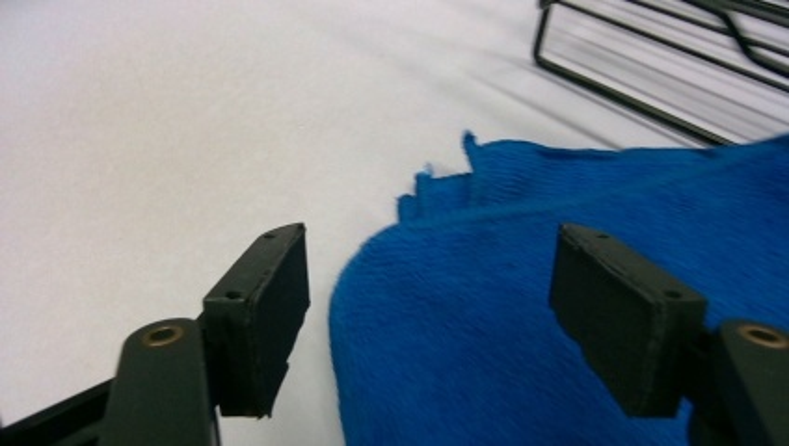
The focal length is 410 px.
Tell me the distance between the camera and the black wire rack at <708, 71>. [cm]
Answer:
19.1 cm
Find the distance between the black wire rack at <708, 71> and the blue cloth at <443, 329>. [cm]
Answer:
18.5 cm
